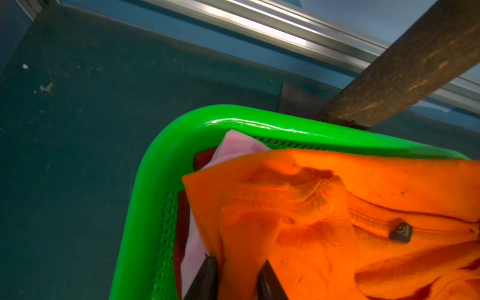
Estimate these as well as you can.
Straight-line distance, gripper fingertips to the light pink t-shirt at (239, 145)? about 3 inches
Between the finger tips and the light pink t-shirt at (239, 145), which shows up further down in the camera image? the finger tips
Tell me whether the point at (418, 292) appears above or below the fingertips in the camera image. below
